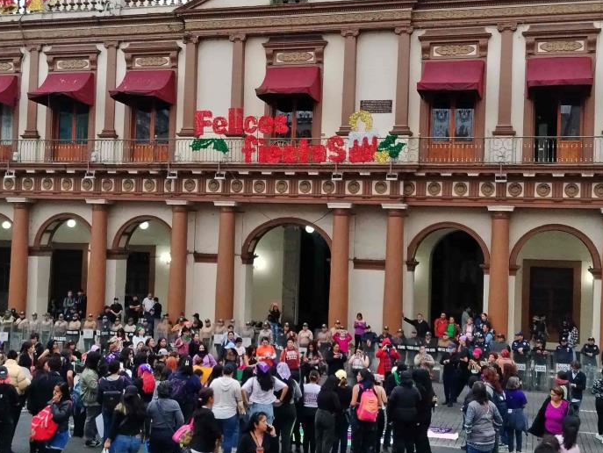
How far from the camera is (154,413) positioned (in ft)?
34.4

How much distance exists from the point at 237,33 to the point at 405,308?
11.3 m

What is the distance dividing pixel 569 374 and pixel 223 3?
17.6 m

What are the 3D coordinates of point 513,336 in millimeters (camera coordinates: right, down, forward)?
(6818, 3551, 23851)

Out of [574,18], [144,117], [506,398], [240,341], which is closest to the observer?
[506,398]

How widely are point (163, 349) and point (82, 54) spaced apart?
15.2 metres

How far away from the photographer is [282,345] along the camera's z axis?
2343 centimetres

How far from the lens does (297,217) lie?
26063mm

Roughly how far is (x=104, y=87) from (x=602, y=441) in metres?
20.9

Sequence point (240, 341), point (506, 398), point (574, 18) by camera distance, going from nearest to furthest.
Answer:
point (506, 398)
point (240, 341)
point (574, 18)

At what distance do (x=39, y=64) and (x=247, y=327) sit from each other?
13301 millimetres

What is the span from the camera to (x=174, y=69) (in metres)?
27.0

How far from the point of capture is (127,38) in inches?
1083

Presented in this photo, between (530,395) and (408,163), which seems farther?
(408,163)

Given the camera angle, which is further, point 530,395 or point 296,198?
point 296,198

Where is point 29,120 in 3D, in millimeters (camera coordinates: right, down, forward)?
(-10485, -4076, 28408)

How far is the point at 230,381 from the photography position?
11902 millimetres

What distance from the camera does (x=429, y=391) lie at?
12979 millimetres

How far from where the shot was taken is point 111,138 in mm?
27367

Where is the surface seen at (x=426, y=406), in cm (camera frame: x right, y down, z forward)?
(216, 311, 1281)

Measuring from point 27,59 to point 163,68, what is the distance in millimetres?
5813

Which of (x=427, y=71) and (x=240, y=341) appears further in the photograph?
(x=427, y=71)

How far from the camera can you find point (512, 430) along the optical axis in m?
13.9
